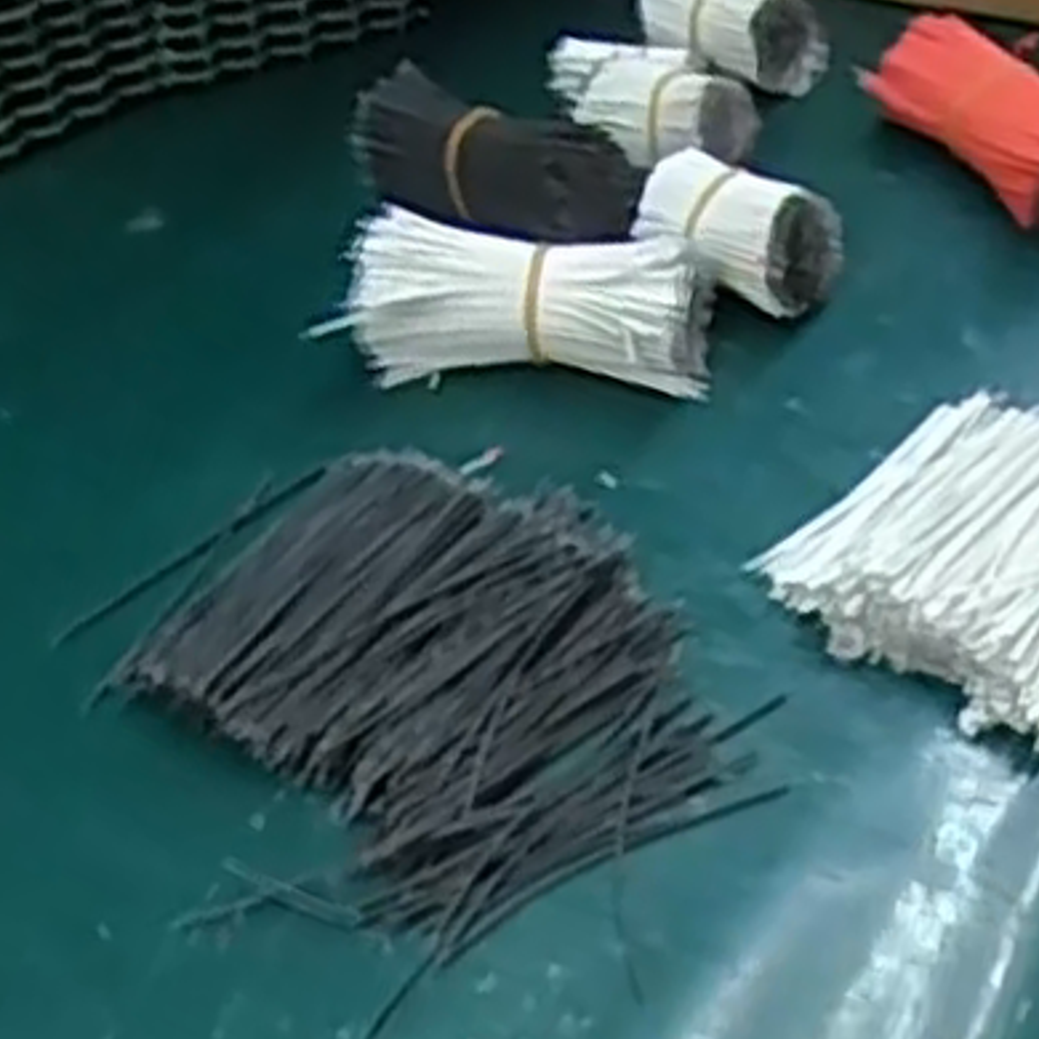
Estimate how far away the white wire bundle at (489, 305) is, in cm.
47.2
